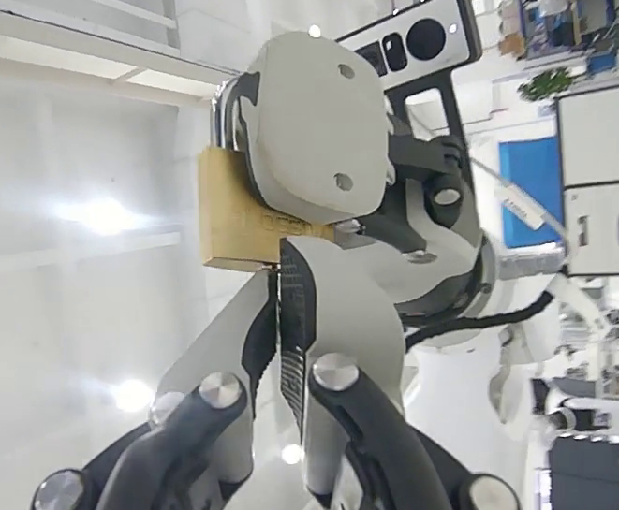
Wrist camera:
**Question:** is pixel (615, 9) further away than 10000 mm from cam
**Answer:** No.

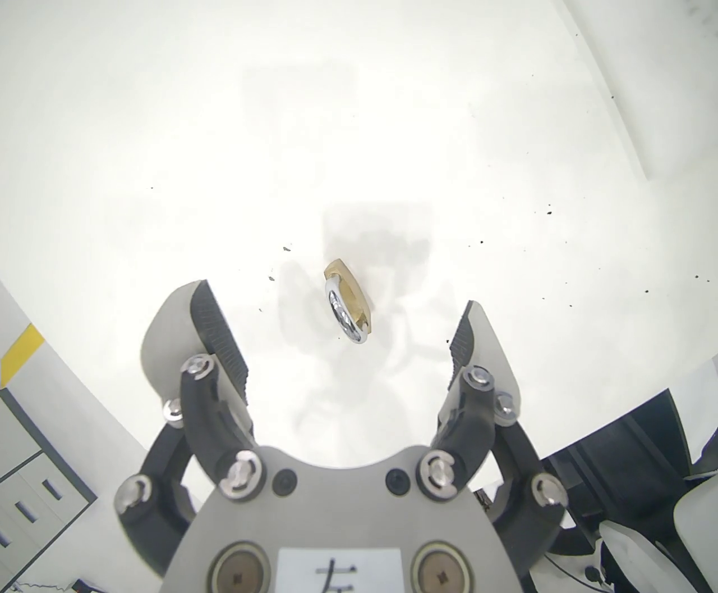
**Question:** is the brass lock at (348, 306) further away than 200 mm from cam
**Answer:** No.

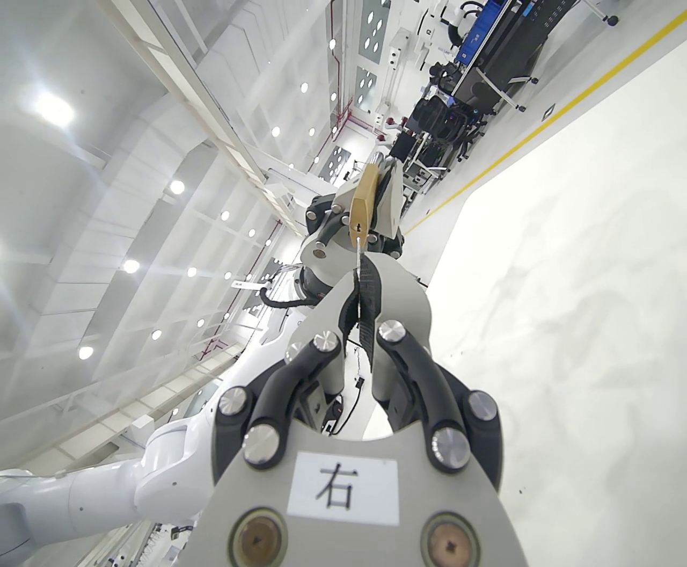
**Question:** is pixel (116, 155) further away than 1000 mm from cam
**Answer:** Yes.

